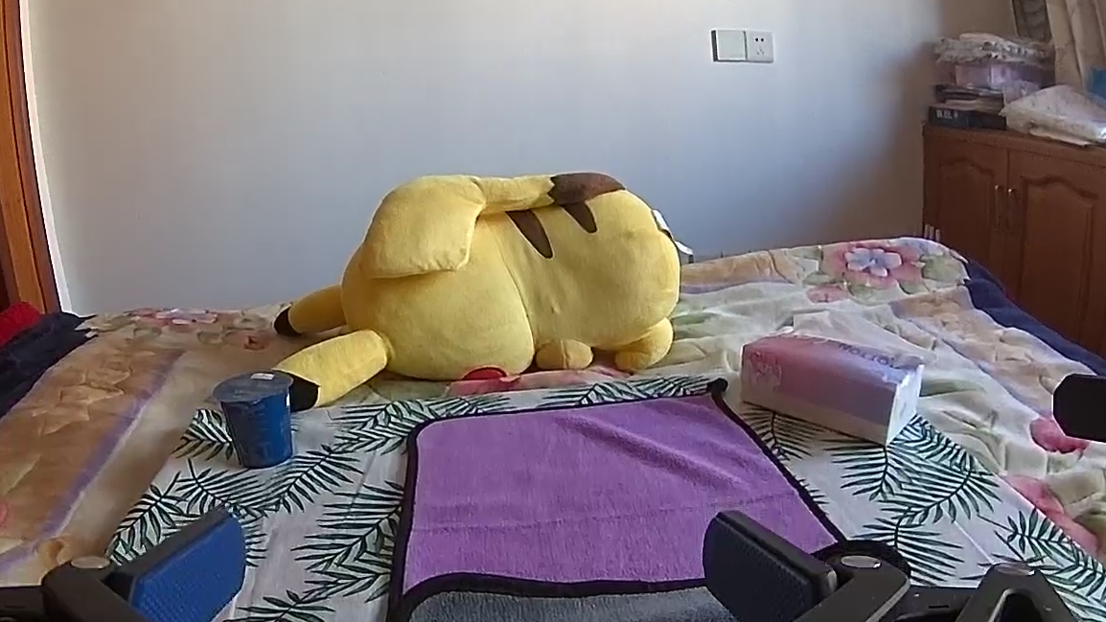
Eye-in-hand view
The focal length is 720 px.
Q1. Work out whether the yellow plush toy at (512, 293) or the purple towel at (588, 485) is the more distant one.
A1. yellow plush toy

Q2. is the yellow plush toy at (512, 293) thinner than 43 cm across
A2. yep

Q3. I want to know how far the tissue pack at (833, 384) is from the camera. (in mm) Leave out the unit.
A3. 539

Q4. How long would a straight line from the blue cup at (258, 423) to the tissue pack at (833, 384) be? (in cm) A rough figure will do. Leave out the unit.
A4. 47

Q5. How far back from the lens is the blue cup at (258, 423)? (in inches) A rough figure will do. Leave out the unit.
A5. 22

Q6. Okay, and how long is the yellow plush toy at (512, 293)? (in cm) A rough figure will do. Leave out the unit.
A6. 38

